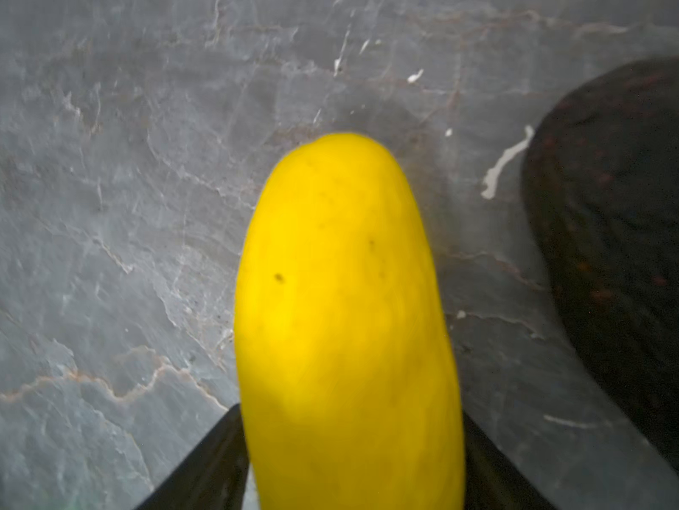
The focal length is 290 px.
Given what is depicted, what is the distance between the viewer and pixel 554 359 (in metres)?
0.086

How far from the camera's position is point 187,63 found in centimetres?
14.4

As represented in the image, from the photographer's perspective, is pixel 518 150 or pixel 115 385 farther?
pixel 115 385

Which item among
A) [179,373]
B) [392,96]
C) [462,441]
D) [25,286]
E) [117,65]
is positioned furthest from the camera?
[25,286]

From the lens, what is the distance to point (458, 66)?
0.323 feet

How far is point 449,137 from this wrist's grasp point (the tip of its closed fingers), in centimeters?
9.5

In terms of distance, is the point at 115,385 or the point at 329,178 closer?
the point at 329,178

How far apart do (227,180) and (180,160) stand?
0.031 metres

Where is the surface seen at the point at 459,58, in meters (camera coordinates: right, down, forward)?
(0.042, -0.065, 0.098)

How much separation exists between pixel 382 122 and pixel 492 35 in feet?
0.147

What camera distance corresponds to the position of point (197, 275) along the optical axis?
137 millimetres

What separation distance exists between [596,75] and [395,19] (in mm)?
70

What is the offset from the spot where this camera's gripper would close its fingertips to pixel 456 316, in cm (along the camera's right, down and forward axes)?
(3.7, -3.0, 0.1)

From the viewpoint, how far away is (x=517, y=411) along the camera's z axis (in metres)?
0.089

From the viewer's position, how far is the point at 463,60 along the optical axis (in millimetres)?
98

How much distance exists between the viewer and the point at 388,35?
0.108m

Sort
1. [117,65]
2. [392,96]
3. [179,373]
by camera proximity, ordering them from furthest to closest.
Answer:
[117,65] > [179,373] > [392,96]

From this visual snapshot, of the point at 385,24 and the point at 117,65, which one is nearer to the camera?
the point at 385,24

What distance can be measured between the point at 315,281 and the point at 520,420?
80 mm

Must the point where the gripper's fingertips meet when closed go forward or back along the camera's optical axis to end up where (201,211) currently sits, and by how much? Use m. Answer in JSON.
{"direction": "forward", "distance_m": 0.043}

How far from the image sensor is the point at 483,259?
9.4 centimetres

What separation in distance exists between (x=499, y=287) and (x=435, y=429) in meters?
0.049

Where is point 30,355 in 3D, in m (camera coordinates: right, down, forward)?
(-0.185, 0.057, 0.181)

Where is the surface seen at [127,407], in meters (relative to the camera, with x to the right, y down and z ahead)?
(-0.107, 0.072, 0.151)

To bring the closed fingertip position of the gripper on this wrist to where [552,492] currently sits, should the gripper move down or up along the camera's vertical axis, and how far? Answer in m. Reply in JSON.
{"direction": "down", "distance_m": 0.018}

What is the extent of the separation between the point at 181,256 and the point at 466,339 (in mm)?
129

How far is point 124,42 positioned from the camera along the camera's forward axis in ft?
0.530
